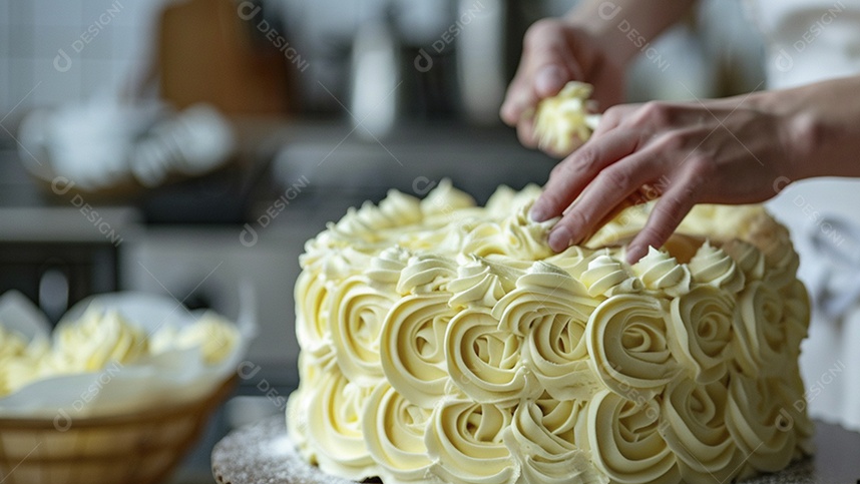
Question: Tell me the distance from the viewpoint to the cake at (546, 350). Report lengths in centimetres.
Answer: About 75.3 centimetres from the camera.

